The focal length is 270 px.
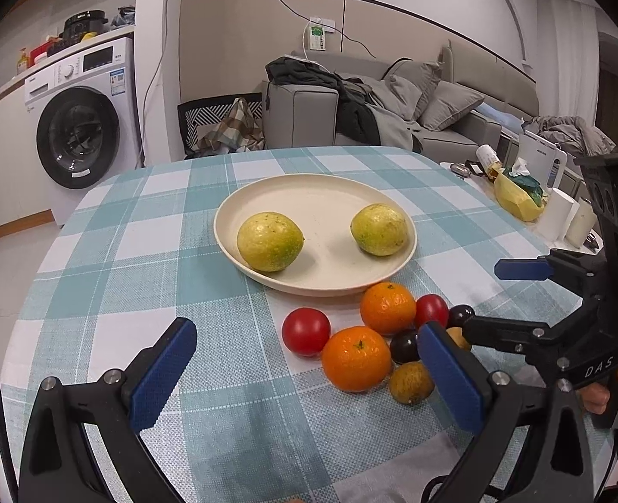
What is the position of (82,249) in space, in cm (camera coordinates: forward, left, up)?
(21.8, 25.4, 0.0)

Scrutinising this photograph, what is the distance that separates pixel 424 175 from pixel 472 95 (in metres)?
1.71

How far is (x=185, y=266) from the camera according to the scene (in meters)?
0.22

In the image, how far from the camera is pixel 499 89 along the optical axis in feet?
6.73

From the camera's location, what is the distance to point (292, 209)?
29.9cm

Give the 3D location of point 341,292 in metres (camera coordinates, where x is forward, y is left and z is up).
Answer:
(0.190, -0.024, -0.030)

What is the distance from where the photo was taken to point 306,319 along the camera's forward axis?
15.1 cm

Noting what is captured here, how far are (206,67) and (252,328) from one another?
195.2 cm

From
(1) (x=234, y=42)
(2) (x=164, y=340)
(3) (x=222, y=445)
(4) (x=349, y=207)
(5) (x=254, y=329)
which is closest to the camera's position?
(2) (x=164, y=340)

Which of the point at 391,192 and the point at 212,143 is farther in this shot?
the point at 212,143

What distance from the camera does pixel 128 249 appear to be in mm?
227

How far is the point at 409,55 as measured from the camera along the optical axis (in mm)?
1750

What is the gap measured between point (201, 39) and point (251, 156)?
165.4cm

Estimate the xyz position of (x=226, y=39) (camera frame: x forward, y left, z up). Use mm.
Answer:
(1325, 569, 1459)

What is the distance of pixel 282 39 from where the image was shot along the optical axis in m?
1.44

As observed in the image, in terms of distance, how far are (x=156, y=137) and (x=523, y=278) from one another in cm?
156.4

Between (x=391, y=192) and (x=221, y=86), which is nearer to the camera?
(x=391, y=192)

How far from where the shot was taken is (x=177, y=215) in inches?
11.04

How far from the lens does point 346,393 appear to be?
5.75 inches

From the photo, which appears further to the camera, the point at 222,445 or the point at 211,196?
the point at 211,196

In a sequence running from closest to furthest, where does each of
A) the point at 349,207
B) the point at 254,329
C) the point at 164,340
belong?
the point at 164,340 < the point at 254,329 < the point at 349,207

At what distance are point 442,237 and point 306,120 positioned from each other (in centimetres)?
103.0

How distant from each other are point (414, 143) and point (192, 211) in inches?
56.43
